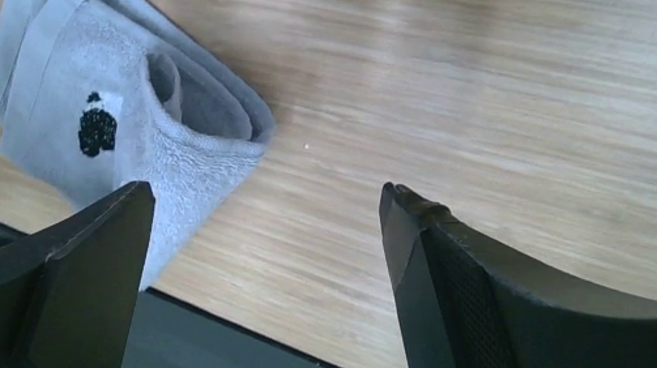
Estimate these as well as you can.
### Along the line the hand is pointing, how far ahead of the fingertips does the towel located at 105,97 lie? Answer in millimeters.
99 mm

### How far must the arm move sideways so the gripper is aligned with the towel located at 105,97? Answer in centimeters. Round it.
Left 8 cm

